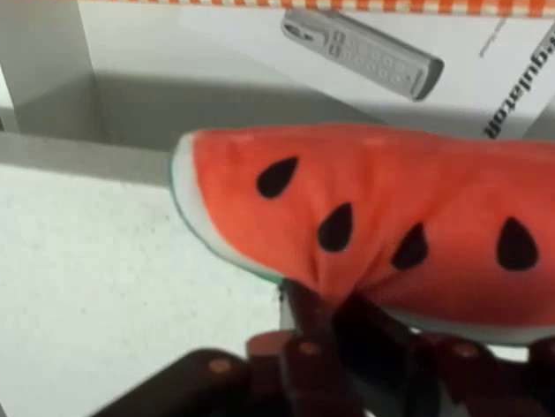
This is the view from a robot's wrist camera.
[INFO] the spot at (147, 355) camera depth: 37.8 cm.
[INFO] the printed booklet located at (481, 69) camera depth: 37.0 cm.
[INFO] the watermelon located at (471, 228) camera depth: 14.8 cm.
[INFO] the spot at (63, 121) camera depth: 43.5 cm.
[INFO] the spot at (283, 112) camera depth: 43.3 cm.
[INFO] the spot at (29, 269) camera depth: 35.9 cm.
